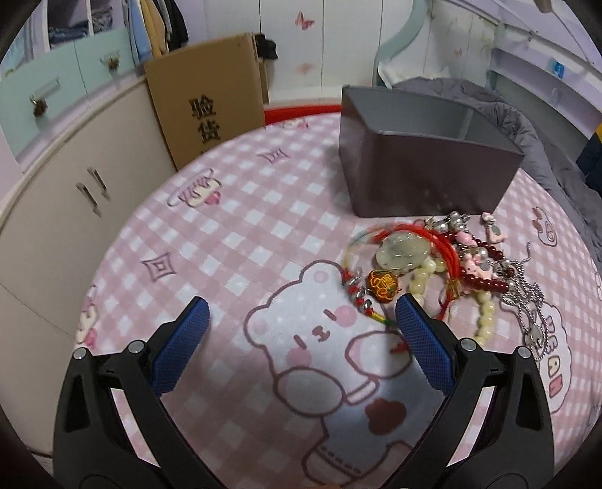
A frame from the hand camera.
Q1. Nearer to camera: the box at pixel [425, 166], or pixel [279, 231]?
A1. the box at pixel [425, 166]

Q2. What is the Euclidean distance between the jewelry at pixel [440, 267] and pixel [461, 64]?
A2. approx. 209.3 centimetres

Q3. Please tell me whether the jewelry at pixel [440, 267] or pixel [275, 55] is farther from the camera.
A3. pixel [275, 55]

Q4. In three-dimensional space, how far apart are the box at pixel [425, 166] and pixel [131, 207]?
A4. approx. 85.8 centimetres

